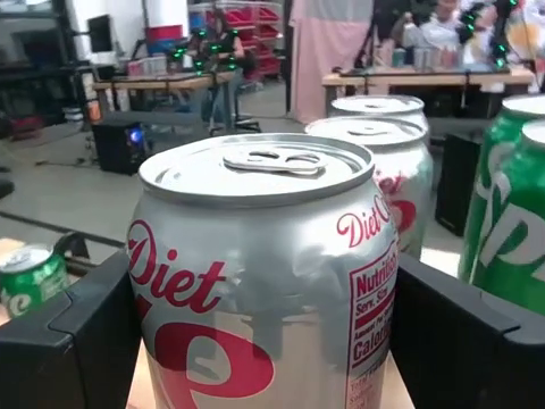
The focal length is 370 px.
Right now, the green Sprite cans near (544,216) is 108 mm from the gripper tips.
